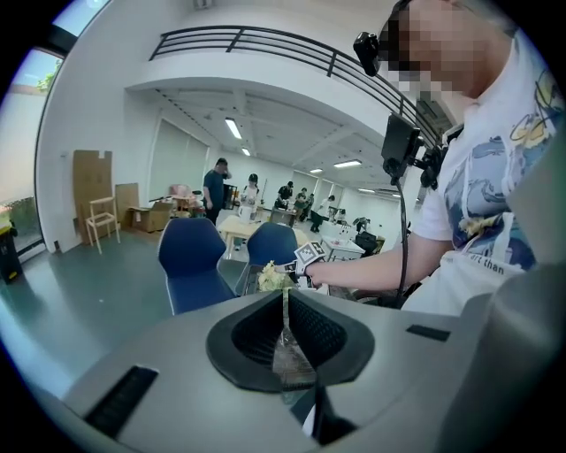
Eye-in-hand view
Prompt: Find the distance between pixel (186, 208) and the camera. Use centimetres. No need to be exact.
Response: Around 325 centimetres

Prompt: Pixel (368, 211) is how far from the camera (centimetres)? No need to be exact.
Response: Around 508 centimetres

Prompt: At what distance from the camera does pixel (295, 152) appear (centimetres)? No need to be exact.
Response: Around 466 centimetres

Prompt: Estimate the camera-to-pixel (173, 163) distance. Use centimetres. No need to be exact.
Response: Around 311 centimetres

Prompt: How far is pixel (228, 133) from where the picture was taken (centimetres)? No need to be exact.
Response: Around 392 centimetres

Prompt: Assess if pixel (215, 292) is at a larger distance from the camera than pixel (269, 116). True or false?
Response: False

